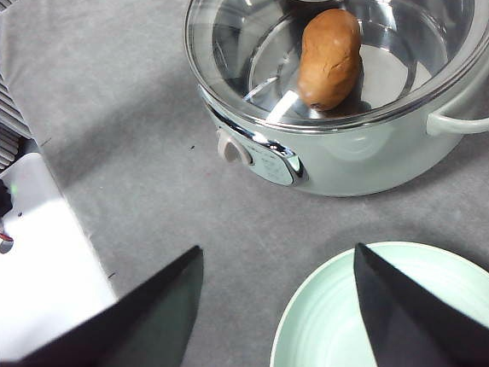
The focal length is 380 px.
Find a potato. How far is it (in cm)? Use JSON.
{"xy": [331, 38], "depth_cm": 32.5}
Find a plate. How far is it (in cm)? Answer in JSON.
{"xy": [322, 336], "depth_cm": 32.0}
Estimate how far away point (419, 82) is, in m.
0.360
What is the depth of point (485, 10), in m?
0.266
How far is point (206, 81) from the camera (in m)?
0.303
